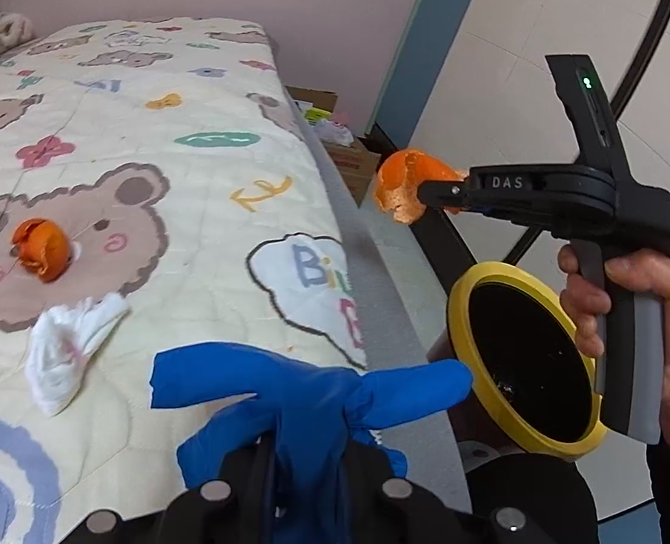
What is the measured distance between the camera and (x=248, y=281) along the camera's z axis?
27.1 cm

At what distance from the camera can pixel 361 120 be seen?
5.990 ft

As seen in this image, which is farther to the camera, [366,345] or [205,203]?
[205,203]

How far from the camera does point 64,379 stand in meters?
0.158

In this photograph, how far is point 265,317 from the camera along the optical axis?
0.822 feet

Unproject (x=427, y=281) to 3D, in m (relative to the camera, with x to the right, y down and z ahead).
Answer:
(0.332, 0.029, 1.314)

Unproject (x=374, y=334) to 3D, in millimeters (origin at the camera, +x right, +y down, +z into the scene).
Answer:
(33, 52, 312)

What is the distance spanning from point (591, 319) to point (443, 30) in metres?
1.500

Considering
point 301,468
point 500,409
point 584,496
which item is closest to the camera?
point 301,468

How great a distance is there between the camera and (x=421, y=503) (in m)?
0.066

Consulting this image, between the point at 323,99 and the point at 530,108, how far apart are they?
3.411ft

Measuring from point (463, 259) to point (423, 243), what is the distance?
254 millimetres

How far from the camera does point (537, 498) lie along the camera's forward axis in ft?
0.696

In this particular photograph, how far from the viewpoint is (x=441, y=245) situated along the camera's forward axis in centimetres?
132.4

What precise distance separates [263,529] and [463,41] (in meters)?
1.507

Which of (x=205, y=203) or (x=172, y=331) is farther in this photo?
(x=205, y=203)

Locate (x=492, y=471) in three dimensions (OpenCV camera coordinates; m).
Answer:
(0.135, 0.158, 0.255)

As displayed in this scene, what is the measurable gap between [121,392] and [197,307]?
8.0 cm

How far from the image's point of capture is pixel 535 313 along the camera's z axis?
0.494 meters

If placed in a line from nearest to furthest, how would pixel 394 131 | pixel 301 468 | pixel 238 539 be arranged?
pixel 238 539 → pixel 301 468 → pixel 394 131

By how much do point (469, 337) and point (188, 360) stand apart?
0.300 metres

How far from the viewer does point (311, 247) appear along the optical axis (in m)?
0.323

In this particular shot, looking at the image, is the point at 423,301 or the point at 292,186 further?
the point at 423,301
